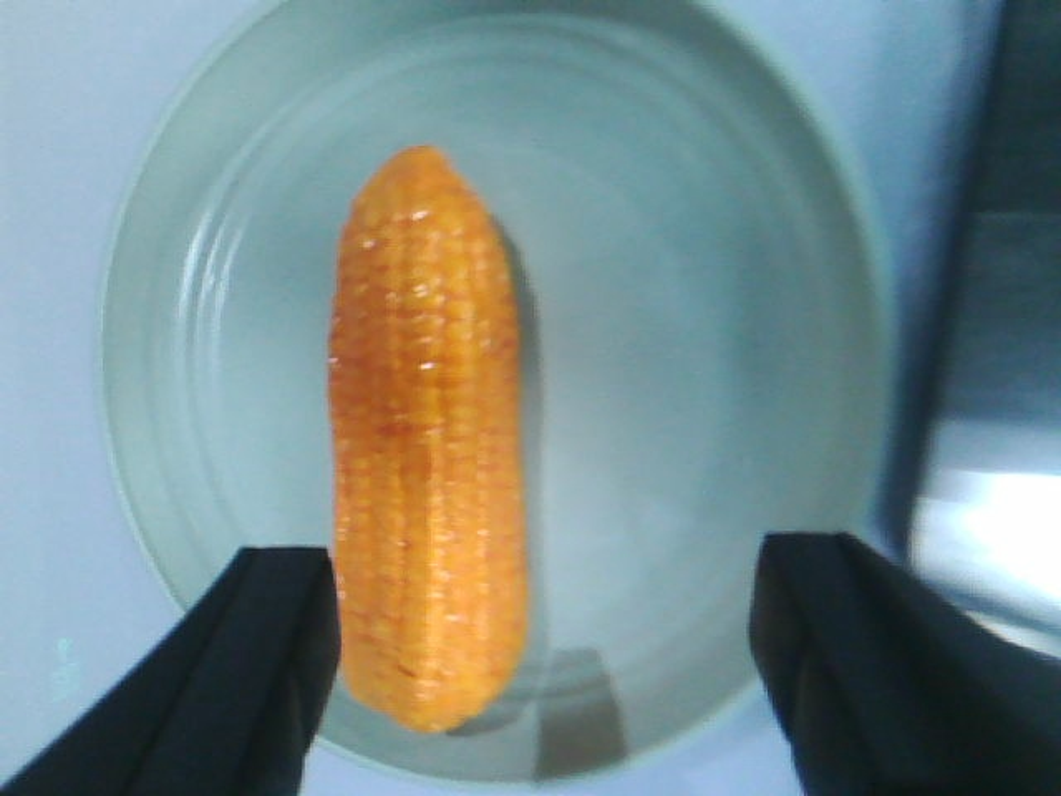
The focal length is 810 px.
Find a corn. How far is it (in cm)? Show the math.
Position in the image: (425, 332)
Edges: (415, 148), (435, 730)
Apparent size = √((435 − 415)² + (730 − 148)²) = 582 px
True size ≈ 13.1 cm
Distance = focal length × true size / apparent size = 810 × 13.1 / 582 = 18.2 cm
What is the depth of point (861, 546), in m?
0.108
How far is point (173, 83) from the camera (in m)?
0.234
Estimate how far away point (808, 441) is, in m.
0.172
